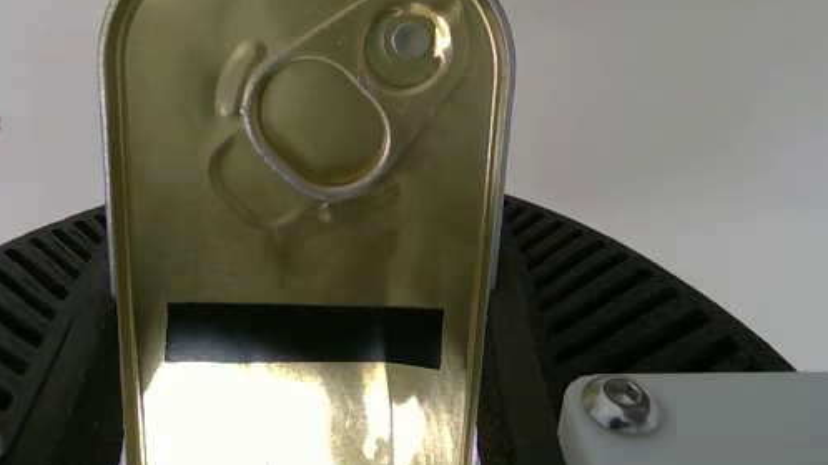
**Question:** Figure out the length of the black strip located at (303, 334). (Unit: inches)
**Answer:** That's around 1.5in.

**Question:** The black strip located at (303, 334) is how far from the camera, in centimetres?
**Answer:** 9.2cm.

